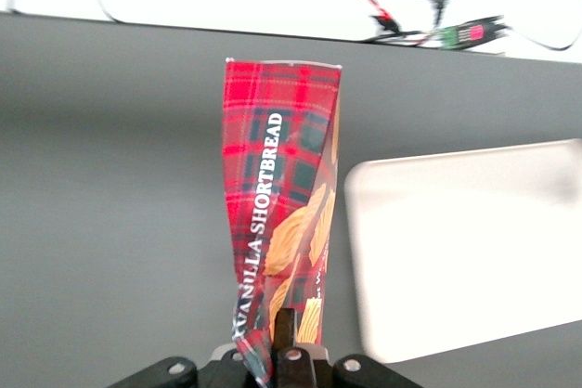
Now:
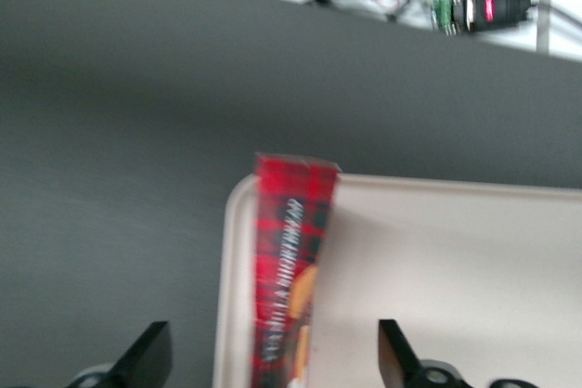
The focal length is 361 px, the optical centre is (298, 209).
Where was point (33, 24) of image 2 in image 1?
[199, 89]
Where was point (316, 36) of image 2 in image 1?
[373, 69]
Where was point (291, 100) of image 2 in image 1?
[365, 115]
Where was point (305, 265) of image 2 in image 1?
moved
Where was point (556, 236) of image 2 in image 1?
[516, 172]
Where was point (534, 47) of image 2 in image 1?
[498, 55]
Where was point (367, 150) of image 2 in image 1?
[412, 140]
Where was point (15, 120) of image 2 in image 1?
[206, 155]
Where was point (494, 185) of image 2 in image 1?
[482, 149]
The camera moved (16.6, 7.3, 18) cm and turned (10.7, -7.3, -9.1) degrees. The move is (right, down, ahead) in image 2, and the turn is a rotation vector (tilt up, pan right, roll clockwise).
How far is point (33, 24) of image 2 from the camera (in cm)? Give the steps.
Match in image 1: (199, 89)
Lens distortion: small
Corrected for the turn = (199, 89) rotated by (-10.7, 7.3, 9.1) degrees = (264, 152)
Shift in x = 264 − 33 = 231 px
Pixels from centre = 264 − 298 = -34 px
Depth = (focal length × move right − pixels from centre × move ahead) / shift = (361 × 16.6 − (-34) × 18) / 231 = (5992.6 − (-612)) / 231 = 6604.6 / 231 = 28.6 cm
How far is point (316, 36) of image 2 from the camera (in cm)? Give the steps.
Match in image 1: (373, 69)
Lens distortion: small
Corrected for the turn = (373, 69) rotated by (-10.7, 7.3, 9.1) degrees = (433, 155)
Shift in y = 155 − 36 = 119 px
Pixels from centre = 155 − 209 = -54 px
Depth = (focal length × move down − pixels from centre × move ahead) / shift = (361 × 7.3 − (-54) × 18) / 119 = (2635.3 − (-972)) / 119 = 3607.3 / 119 = 30.3 cm
